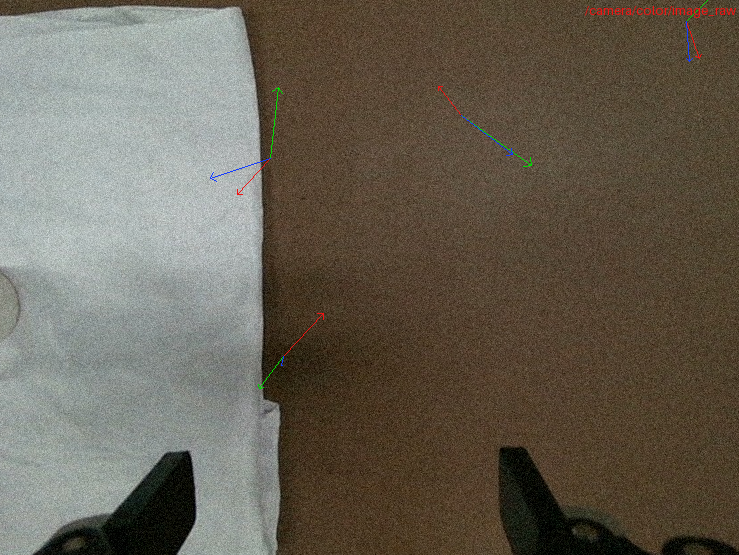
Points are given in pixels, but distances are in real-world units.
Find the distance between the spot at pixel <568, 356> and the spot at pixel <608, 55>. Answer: They're about 0.306 meters apart.
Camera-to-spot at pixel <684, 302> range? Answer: It's about 0.522 meters away.
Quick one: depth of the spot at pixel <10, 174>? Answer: The depth is 0.546 meters.
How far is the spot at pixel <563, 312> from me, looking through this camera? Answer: It's 0.534 meters away.
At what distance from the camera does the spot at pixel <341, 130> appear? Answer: Somewhere near 0.528 meters.
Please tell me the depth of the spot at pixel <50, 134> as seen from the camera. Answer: The spot at pixel <50, 134> sits about 0.541 meters away.
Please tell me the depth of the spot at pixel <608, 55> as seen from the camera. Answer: Depth: 0.497 meters.
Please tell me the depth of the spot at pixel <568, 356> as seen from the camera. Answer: It's 0.539 meters away.
